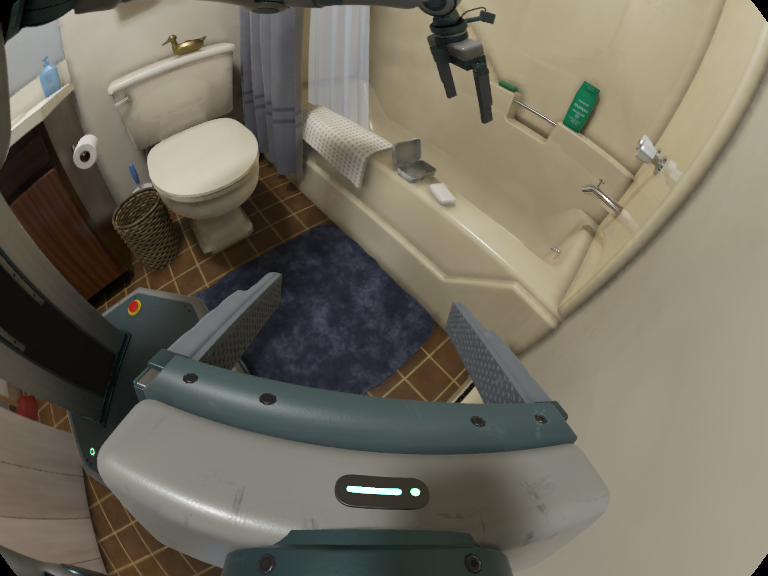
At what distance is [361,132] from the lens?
0.894 m

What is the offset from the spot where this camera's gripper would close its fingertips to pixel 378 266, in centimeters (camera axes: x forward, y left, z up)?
(84.8, 0.7, 9.2)

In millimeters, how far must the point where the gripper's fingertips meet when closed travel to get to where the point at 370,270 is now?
837

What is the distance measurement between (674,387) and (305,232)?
3.790 feet

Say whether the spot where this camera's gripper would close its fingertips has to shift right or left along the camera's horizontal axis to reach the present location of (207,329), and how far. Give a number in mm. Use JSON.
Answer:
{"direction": "left", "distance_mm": 64}

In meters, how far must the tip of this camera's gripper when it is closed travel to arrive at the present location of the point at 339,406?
0.140

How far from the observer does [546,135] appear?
93.8cm

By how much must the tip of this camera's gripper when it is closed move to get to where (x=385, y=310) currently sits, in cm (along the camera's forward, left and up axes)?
(74.8, -1.8, -6.6)

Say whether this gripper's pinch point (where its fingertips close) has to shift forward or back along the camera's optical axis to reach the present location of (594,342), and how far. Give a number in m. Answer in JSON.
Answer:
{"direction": "forward", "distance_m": 0.132}

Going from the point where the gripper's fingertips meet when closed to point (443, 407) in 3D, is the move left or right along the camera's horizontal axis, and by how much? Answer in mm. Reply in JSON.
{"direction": "right", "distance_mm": 31}

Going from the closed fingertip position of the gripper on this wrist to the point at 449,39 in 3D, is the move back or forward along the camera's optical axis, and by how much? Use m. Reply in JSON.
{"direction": "forward", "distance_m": 0.142}

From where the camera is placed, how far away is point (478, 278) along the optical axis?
0.749 m

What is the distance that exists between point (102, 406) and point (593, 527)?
0.844 m

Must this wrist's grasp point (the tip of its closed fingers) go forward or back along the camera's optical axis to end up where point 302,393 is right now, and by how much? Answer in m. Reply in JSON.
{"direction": "back", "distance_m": 0.137}

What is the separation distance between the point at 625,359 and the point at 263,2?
0.790m

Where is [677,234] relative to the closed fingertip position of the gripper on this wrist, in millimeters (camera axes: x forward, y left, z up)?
(44, -456, 92)

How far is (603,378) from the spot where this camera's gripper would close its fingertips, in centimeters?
28.4

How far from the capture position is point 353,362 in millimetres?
836

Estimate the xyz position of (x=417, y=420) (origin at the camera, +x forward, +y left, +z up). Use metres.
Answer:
(0.069, -0.009, -0.036)

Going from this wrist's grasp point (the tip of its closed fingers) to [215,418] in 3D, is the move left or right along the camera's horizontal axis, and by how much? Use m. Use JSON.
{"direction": "left", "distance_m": 0.028}
